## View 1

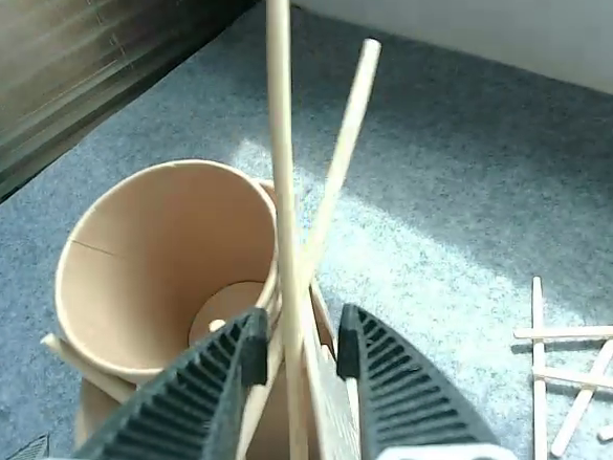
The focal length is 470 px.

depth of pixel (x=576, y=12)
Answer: The distance between the camera and pixel (x=576, y=12) comes out to 347 mm.
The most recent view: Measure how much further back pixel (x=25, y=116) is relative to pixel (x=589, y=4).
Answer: Compared with pixel (x=589, y=4), pixel (x=25, y=116) is farther from the lens by 152 mm.
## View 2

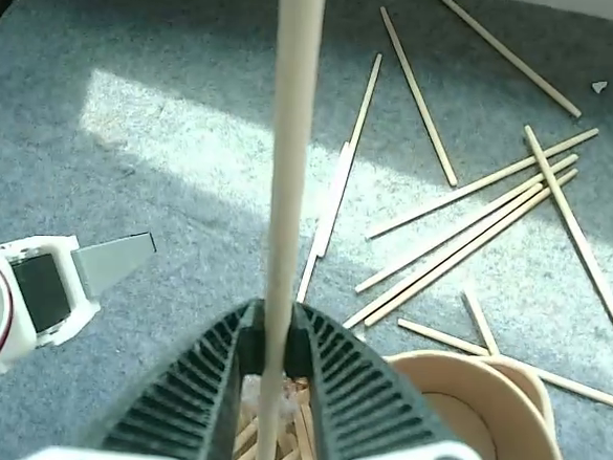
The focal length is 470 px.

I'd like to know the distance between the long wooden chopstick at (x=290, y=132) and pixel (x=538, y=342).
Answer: distance from the long wooden chopstick at (x=290, y=132) to pixel (x=538, y=342) is roughly 291 mm
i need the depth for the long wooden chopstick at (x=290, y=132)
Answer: Measured from the camera, the long wooden chopstick at (x=290, y=132) is 89 mm away.
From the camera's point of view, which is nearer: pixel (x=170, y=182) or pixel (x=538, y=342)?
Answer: Between pixel (x=538, y=342) and pixel (x=170, y=182), the nearer to the camera turns out to be pixel (x=538, y=342).
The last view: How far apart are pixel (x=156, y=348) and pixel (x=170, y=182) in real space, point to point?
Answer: Measured in 3D, the distance from pixel (x=156, y=348) to pixel (x=170, y=182) is 148 mm.
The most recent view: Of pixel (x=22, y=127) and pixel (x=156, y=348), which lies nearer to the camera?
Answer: Between pixel (x=22, y=127) and pixel (x=156, y=348), the one more in the foreground is pixel (x=156, y=348).
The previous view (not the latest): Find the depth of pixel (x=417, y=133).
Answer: The camera is separated from pixel (x=417, y=133) by 389 mm.
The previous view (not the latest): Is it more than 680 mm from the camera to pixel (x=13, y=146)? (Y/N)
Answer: N.
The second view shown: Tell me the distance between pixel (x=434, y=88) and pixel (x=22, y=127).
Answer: The actual distance between pixel (x=434, y=88) and pixel (x=22, y=127) is close to 425 mm.
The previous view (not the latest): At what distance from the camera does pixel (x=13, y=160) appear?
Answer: Measured from the camera, pixel (x=13, y=160) is 494 mm away.
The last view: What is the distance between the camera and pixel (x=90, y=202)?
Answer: From the lens, pixel (x=90, y=202) is about 449 mm away.
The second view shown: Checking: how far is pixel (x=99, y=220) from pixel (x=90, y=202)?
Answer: The distance of pixel (x=99, y=220) from pixel (x=90, y=202) is about 23 mm.
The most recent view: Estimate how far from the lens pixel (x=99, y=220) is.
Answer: Pixel (x=99, y=220) appears at a camera distance of 439 mm.
